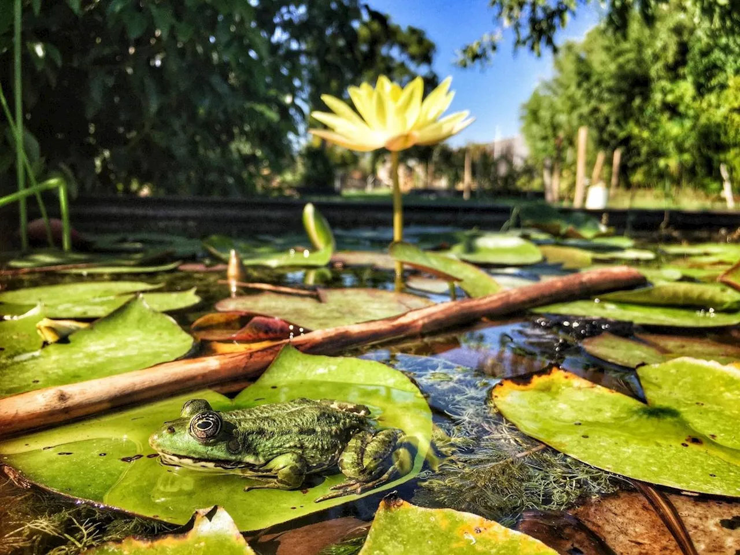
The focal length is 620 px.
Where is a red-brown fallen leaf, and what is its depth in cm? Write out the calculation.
Pixel: (243, 328)
Endpoints: (190, 326), (309, 329)
Span in the image = √((309 − 190)² + (329 − 326)²) = 119 px
Real span ≈ 5.3 cm
Distance from the camera = focal length × real span / span in the image = 620 × 5.3 / 119 = 27.6 cm
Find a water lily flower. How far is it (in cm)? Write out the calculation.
Pixel: (391, 124)
Endpoints: (309, 130), (473, 118)
Span in the image = √((473 − 309)² + (130 − 118)²) = 164 px
Real span ≈ 9.3 cm
Distance from the camera = focal length × real span / span in the image = 620 × 9.3 / 164 = 35.2 cm
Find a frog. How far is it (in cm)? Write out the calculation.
Pixel: (287, 444)
Endpoints: (151, 436), (409, 454)
Span in the image = √((409 − 151)² + (454 − 436)²) = 259 px
Real span ≈ 7.5 cm
Distance from the camera = focal length × real span / span in the image = 620 × 7.5 / 259 = 18.0 cm
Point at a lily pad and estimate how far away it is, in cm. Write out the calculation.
Pixel: (327, 309)
Endpoints: (216, 308), (432, 303)
Span in the image = √((432 − 216)² + (308 − 303)²) = 216 px
Real span ≈ 10.9 cm
Distance from the camera = focal length × real span / span in the image = 620 × 10.9 / 216 = 31.3 cm
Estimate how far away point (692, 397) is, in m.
0.215
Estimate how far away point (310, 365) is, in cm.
22.9
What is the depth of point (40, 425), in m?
0.190
